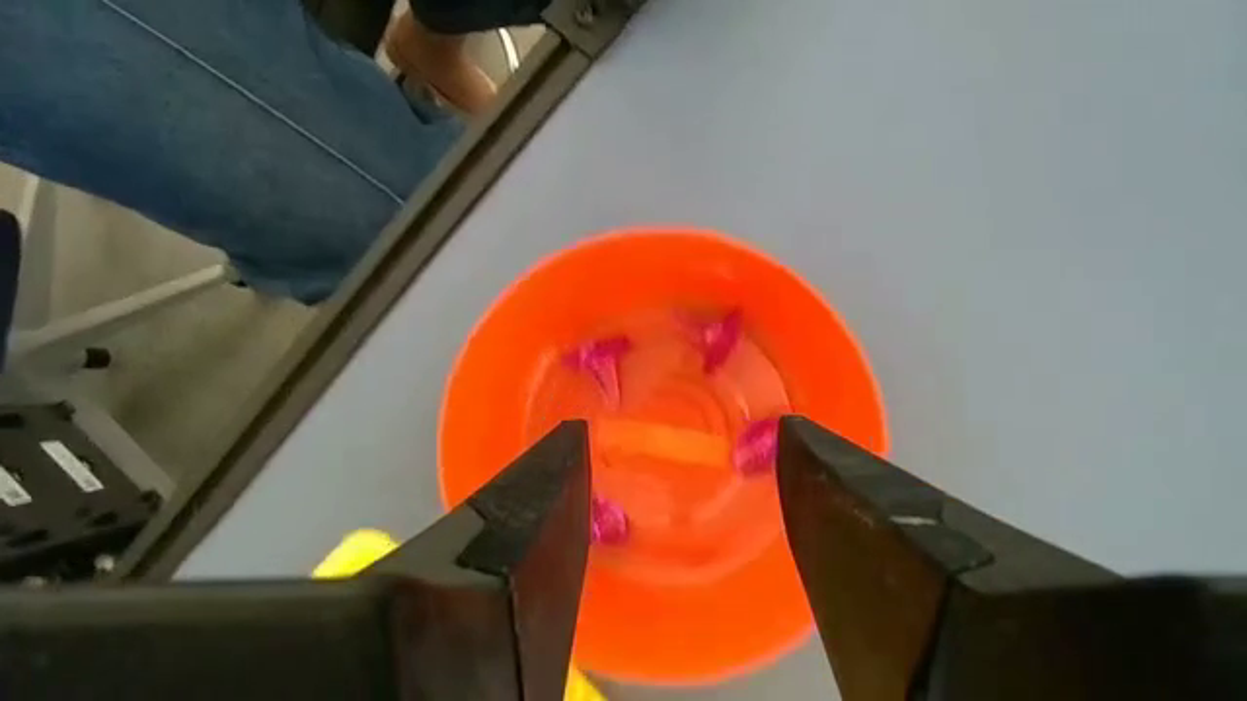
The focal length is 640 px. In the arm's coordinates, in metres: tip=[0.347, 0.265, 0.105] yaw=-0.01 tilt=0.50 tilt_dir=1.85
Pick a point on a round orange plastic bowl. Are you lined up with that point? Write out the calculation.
Round orange plastic bowl: at (694, 610)
Spot straight below the gripper: (701, 441)
Offset right in the picture ≈ -0.003 m
Offset up in the picture ≈ -0.048 m
Picture right, in the arm's axes = (cos(yaw), sin(yaw)) = (cos(-0.01), sin(-0.01)) = (1.000, -0.010)
Picture up, in the arm's axes = (-sin(yaw), cos(yaw)) = (0.010, 1.000)
Move = offset right × picture right + offset up × picture up = -0.003 × (1.000, -0.010) + (-0.048) × (0.010, 1.000) = (-0.003, -0.048) m
Target = tip + move = (0.347, 0.265) + (-0.003, -0.048) = (0.344, 0.217) m
Length of the move = √((-0.003)² + (-0.048)²) = 0.048 m
Lined up (within 0.02 m)? 0.048 ≥ 0.02, so no
